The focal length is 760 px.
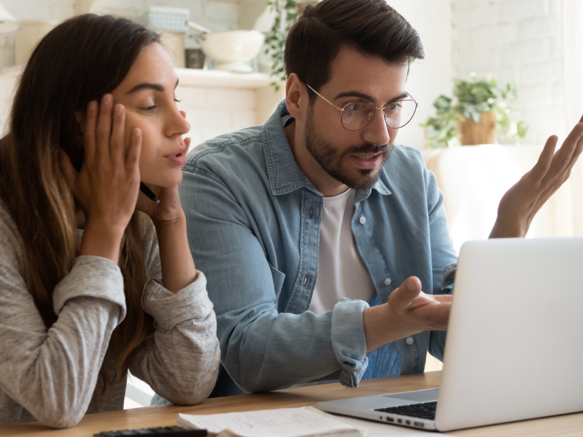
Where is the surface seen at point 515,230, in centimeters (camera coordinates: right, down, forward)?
(38, 2, 129)

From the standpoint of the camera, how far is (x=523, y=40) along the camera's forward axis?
307 cm

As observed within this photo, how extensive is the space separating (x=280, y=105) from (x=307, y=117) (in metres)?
0.12

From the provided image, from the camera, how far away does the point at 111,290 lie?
0.93 m

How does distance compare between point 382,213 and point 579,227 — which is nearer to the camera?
point 382,213

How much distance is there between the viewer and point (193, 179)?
52.5 inches

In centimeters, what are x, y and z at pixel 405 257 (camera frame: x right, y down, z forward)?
(22, 7, 146)

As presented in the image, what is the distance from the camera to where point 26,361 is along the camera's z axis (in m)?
0.88

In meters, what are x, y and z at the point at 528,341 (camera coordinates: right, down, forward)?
(0.28, 0.14, 0.90)

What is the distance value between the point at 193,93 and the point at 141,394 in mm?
1405

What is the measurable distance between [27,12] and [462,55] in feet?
5.89

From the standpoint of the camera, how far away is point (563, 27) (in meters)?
2.77

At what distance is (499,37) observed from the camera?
3166 millimetres

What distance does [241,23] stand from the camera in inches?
123

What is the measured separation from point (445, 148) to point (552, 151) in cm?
159

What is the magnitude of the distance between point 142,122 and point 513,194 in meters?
0.64

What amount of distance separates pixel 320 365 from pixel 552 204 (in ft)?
6.74

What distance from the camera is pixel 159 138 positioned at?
105 centimetres

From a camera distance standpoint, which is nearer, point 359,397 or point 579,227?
point 359,397

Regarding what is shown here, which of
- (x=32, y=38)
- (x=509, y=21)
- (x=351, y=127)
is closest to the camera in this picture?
(x=351, y=127)

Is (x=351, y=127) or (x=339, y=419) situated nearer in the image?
(x=339, y=419)

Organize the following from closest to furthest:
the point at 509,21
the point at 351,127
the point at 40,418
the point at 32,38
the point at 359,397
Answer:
1. the point at 40,418
2. the point at 359,397
3. the point at 351,127
4. the point at 32,38
5. the point at 509,21

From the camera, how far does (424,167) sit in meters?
1.58
